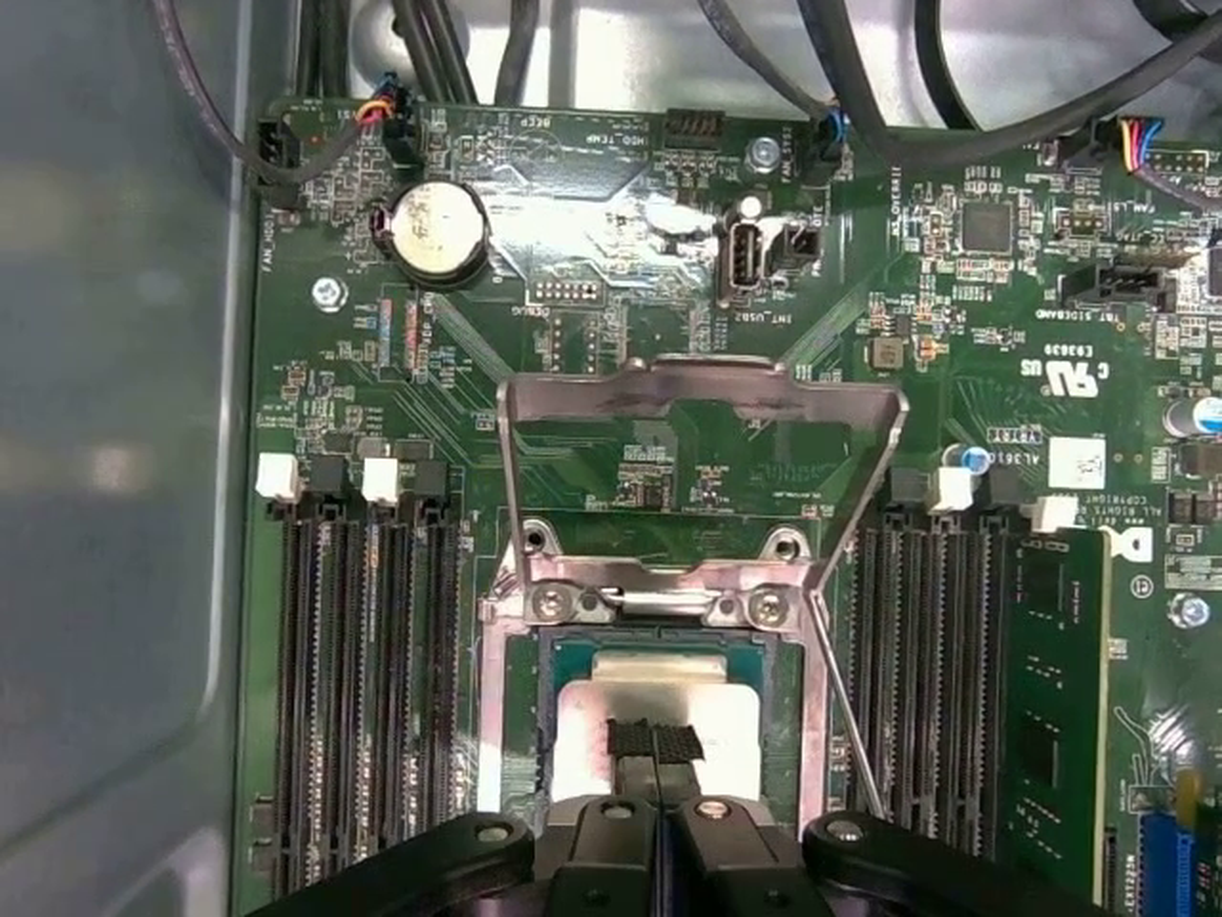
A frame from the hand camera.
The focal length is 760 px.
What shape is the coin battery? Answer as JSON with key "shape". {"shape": "round"}
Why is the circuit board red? The circuit board is actually green, not red.
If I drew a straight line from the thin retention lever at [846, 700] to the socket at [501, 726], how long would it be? Around 7.6 centimetres.
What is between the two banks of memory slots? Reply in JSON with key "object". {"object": "CPU socket"}
